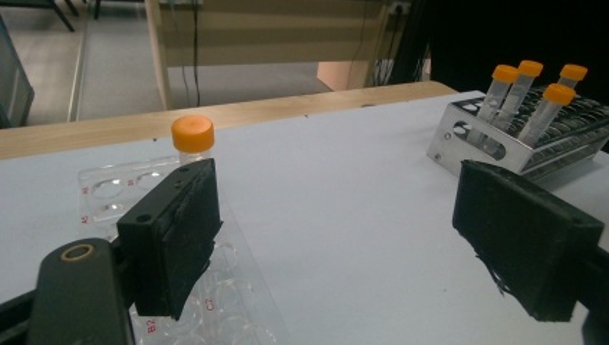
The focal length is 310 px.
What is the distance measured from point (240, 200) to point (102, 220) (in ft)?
0.44

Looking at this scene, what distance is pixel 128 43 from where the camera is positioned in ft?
8.46

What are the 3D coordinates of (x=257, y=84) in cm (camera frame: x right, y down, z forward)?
(-32.5, -62.3, 219.9)

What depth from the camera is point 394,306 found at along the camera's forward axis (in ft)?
0.75

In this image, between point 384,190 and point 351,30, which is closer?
point 384,190

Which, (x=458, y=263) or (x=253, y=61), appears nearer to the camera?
(x=458, y=263)

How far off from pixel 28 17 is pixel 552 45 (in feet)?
12.51

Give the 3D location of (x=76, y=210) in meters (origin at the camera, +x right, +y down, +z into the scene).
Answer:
(-0.191, 0.032, 0.261)

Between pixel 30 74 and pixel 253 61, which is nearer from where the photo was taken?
pixel 253 61

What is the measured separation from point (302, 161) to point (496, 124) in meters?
0.21

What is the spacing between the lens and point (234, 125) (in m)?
0.44

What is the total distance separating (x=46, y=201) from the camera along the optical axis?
0.26 m

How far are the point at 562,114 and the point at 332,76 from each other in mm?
1957

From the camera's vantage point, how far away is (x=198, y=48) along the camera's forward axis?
1409 millimetres

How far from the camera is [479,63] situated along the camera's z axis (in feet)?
4.02

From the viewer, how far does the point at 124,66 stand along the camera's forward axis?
220.0 centimetres

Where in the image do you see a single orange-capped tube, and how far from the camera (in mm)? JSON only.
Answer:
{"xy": [193, 137], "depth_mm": 155}

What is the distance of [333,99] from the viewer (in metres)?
0.55
